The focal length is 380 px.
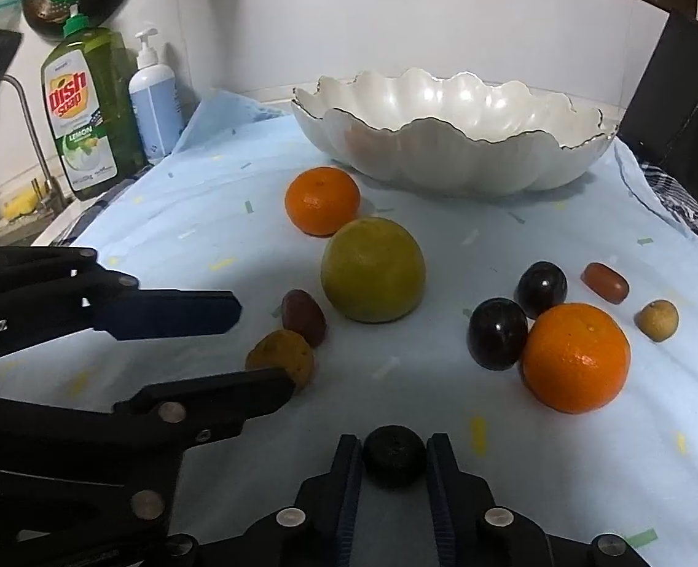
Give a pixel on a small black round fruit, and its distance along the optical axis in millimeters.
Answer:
(394,456), 110 millimeters

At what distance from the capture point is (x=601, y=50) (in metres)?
0.360

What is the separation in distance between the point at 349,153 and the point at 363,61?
0.250 meters

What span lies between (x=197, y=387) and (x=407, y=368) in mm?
86

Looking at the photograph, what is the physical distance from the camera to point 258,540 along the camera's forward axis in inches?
2.49

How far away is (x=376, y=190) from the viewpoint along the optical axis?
0.284 meters

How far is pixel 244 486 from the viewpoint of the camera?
0.115 m

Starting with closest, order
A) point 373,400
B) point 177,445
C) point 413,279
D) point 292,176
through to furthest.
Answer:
point 177,445
point 373,400
point 413,279
point 292,176

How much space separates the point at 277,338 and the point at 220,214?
6.54 inches

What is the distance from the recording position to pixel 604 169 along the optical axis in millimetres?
323

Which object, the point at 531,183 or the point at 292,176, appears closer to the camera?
the point at 531,183

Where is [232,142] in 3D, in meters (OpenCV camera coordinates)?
(-0.144, -0.175, 0.427)

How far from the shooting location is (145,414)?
80 millimetres

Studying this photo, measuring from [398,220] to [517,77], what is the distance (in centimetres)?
34.1

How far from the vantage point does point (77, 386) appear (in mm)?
155

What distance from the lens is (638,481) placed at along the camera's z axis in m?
0.092

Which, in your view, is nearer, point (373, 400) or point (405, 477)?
point (405, 477)

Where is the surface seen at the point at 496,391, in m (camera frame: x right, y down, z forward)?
(0.057, 0.041, 0.135)
